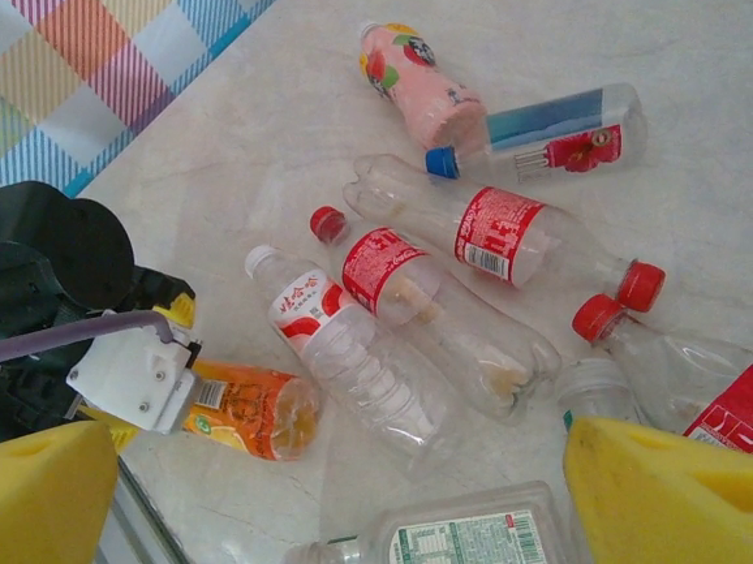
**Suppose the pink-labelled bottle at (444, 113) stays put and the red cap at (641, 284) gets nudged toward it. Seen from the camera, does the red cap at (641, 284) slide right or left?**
left

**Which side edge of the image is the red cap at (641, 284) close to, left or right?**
right

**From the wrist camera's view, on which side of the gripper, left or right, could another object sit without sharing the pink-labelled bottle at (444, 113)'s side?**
left

